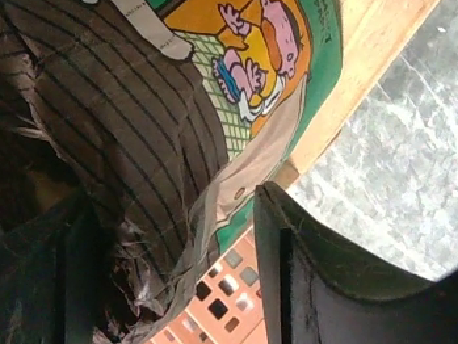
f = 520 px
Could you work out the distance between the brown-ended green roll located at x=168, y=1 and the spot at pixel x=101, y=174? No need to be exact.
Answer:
about 4 cm
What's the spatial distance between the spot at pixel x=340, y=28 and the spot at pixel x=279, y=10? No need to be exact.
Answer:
about 6 cm
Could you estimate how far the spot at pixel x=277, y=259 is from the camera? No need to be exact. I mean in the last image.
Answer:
about 11 cm
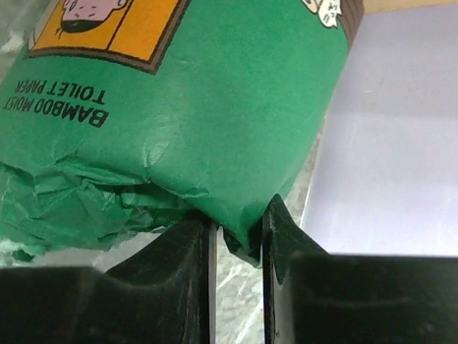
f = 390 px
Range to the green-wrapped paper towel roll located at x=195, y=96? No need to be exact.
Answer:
about 11 cm
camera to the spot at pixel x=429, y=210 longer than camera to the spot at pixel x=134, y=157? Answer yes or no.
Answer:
yes
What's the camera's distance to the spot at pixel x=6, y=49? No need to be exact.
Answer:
about 17 cm
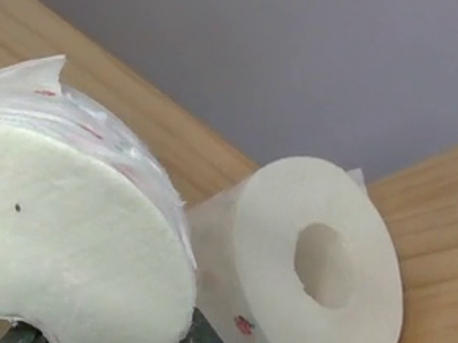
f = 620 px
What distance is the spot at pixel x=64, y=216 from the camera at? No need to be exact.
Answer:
about 11 cm
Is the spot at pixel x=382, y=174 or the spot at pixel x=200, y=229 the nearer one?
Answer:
the spot at pixel x=200, y=229
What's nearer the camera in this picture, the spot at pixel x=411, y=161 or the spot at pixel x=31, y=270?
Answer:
the spot at pixel x=31, y=270
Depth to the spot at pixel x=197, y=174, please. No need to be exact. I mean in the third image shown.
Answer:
about 42 cm
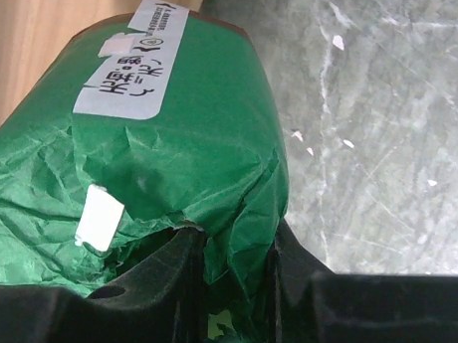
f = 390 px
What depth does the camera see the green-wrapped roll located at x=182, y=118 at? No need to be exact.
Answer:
about 12 cm
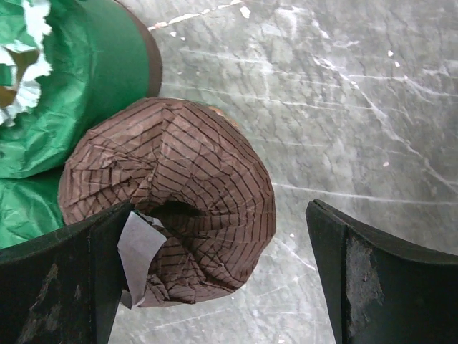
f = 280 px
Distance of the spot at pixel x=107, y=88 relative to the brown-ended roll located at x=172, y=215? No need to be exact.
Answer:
about 7 cm
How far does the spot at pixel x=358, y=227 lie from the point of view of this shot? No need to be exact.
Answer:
about 10 cm
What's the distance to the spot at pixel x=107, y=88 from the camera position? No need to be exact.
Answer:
about 14 cm
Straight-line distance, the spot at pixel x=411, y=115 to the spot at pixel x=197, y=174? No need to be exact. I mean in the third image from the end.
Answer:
about 24 cm
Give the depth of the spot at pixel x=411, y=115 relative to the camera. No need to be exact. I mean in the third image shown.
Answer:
about 57 cm
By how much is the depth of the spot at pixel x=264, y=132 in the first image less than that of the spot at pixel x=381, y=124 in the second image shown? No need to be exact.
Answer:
27 cm
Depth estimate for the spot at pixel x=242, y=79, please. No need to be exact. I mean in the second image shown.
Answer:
about 12 cm
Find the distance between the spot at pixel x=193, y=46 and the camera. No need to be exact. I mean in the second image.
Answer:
about 11 cm
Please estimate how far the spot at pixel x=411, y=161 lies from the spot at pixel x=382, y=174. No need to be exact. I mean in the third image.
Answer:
about 3 cm
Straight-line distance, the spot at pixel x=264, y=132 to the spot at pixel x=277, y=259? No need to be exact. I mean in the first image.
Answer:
about 4 cm
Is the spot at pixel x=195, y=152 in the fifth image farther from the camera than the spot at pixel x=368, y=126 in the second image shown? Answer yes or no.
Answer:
no
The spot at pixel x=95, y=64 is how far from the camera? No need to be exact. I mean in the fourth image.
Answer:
about 14 cm
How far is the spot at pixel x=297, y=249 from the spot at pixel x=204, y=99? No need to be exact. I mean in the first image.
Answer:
about 4 cm
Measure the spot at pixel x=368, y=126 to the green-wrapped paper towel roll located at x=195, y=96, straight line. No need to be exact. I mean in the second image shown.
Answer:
about 34 cm
